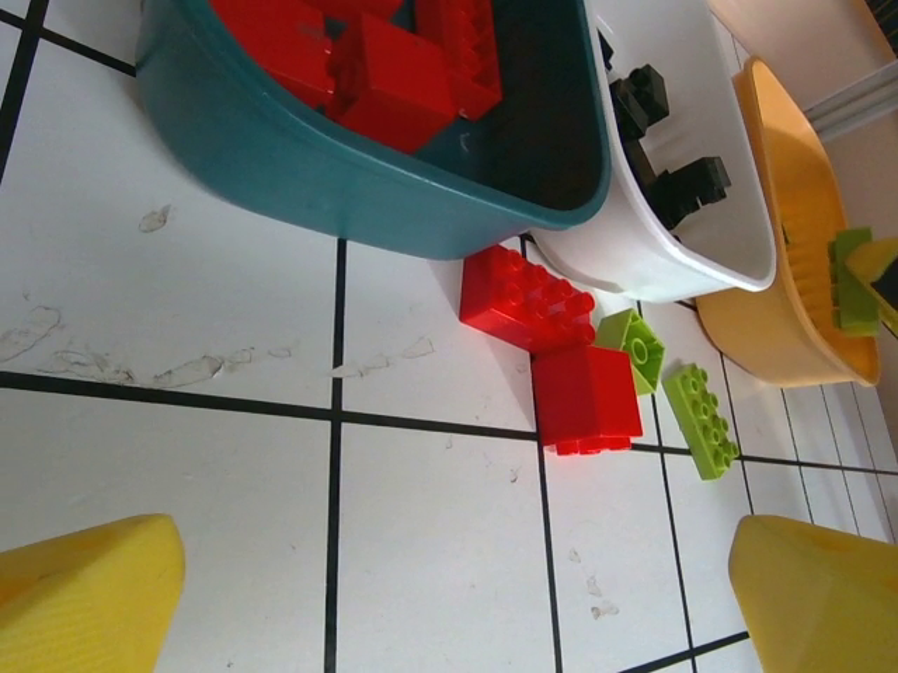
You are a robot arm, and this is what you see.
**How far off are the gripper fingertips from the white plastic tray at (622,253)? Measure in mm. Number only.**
188

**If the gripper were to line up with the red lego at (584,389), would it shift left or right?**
right

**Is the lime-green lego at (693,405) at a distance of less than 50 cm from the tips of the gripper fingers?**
yep

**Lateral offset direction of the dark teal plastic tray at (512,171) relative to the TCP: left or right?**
right

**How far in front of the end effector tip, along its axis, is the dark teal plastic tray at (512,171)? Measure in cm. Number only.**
18.2

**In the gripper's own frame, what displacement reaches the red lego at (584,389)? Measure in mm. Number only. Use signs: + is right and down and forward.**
55, 48, 128

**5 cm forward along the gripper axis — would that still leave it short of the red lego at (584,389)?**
yep

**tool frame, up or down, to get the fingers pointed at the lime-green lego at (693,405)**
down

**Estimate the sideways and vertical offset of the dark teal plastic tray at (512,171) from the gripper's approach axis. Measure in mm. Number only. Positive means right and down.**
27, -30

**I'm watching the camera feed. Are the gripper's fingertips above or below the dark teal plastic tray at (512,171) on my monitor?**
below

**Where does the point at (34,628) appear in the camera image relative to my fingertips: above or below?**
below

